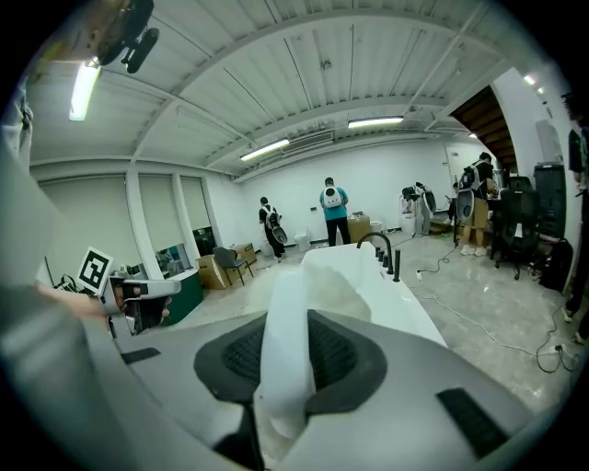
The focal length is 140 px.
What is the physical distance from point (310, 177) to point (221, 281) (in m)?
3.334

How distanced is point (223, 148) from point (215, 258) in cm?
232.3

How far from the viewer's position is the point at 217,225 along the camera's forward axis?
312.7cm

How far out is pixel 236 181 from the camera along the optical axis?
371.5 centimetres

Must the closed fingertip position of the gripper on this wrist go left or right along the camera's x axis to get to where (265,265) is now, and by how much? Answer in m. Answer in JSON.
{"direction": "left", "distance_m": 0.679}

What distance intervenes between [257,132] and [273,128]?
0.349 meters

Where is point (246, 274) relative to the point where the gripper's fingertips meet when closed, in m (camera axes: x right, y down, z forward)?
(-1.029, 0.647, 2.692)

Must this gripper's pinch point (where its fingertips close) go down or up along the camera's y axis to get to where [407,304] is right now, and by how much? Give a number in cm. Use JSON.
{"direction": "down", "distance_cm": 23.1}

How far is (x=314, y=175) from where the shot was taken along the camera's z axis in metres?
3.591

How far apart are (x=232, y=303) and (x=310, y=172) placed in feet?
11.705

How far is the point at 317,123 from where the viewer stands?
240.6cm

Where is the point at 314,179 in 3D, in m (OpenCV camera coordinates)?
(0.517, -1.694, 3.621)

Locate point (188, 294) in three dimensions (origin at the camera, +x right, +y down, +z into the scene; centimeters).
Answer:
(-162.9, 81.3, 173.4)

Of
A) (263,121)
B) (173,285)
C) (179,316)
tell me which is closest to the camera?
(173,285)

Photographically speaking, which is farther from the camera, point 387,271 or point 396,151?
point 396,151

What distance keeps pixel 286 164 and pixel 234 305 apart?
11.942 feet

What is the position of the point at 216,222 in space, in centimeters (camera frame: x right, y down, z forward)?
(-191.7, -46.9, 311.4)

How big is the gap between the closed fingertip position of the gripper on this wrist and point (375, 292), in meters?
1.081

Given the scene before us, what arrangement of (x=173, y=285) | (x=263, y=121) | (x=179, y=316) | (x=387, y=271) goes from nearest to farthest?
(x=173, y=285) → (x=387, y=271) → (x=179, y=316) → (x=263, y=121)

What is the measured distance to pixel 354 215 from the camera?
10.410ft

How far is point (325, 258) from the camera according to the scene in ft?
5.191

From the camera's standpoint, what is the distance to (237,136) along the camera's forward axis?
89.45 inches

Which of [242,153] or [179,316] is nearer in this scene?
[179,316]

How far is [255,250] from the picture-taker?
4.200 metres

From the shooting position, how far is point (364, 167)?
3.200 meters

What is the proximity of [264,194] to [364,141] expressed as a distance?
311.0 centimetres

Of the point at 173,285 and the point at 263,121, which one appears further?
the point at 263,121
